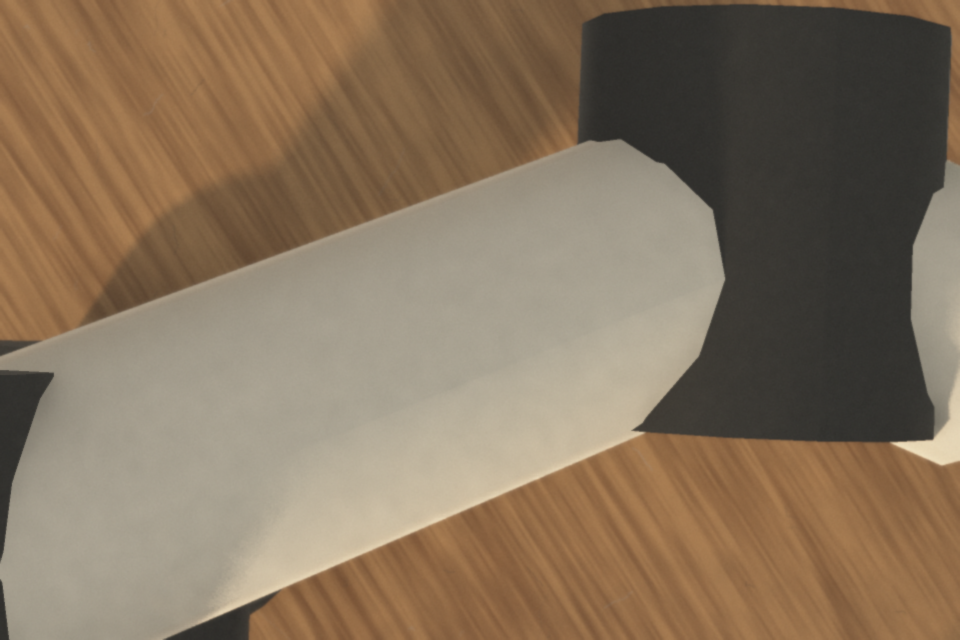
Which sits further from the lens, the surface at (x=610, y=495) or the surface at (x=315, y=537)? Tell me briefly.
It would be the surface at (x=610, y=495).

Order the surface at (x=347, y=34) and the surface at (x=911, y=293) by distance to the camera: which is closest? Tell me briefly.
Going with the surface at (x=911, y=293).

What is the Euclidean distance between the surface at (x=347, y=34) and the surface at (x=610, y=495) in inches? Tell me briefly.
Around 8.2 in.

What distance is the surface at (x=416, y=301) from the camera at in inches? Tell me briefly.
It's 19.1 in away.

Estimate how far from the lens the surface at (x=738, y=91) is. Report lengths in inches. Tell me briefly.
I'd estimate 20.0 in.

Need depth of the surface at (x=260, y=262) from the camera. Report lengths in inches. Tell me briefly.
It's 20.0 in away.

